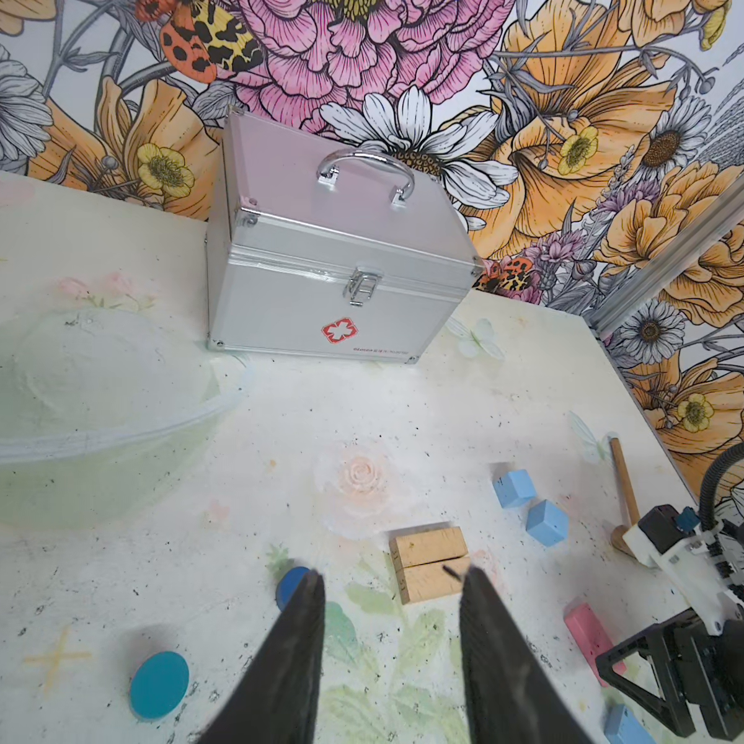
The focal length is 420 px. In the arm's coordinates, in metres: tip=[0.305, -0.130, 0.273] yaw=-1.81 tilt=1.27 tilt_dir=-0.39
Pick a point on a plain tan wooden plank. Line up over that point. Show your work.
Plain tan wooden plank: pixel (432, 546)
Where the gripper would land: (210, 727)
Error right in the image ≈ 0.158 m
Error up in the image ≈ 0.123 m
Image right, in the arm's axes = (cos(yaw), sin(yaw)) = (cos(-1.81), sin(-1.81)) = (-0.237, -0.972)
Image up, in the arm's axes = (-sin(yaw), cos(yaw)) = (0.972, -0.237)
Move = error right × image right + error up × image up = 0.158 × (-0.237, -0.972) + 0.123 × (0.972, -0.237) = (0.082, -0.183) m
New position = tip + move = (0.305, -0.130) + (0.082, -0.183) = (0.387, -0.313) m
Length of the move = √(0.082² + (-0.183)²) = 0.201 m
Lined up already (within 0.02 m)? 0.201 ≥ 0.02, so no
